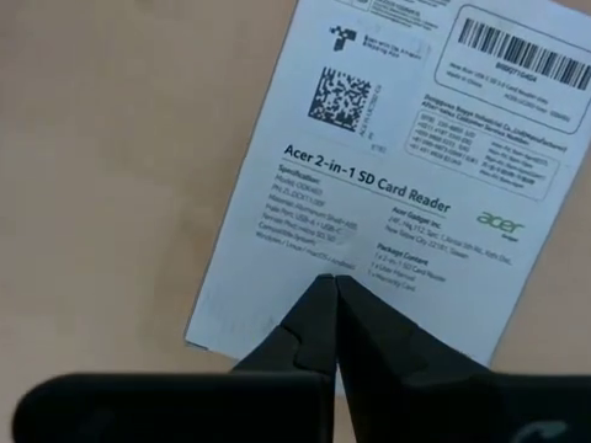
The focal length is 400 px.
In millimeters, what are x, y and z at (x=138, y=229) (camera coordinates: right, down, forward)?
(-38, 2, 96)

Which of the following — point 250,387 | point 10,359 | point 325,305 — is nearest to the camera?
point 250,387

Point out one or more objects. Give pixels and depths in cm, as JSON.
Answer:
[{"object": "flat white printed packet", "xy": [415, 185], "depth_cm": 9.9}]

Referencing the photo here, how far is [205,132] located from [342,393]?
8.2 cm

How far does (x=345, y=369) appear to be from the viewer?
0.089 m

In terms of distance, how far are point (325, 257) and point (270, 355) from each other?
1.66 inches

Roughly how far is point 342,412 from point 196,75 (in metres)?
0.100

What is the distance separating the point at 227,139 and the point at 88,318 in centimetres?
5.7

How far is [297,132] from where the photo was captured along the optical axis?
3.73 inches

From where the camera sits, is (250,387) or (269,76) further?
(269,76)

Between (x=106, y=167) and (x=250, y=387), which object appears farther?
(x=106, y=167)

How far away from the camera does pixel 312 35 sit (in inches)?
3.56

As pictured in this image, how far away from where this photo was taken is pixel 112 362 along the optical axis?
0.104m

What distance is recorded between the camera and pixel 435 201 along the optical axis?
0.100m

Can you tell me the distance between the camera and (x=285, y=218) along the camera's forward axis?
0.324 ft

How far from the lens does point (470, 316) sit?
0.340 feet

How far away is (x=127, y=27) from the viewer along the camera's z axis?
0.087 metres

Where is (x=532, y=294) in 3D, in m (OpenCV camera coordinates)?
(0.062, 0.019, 0.104)
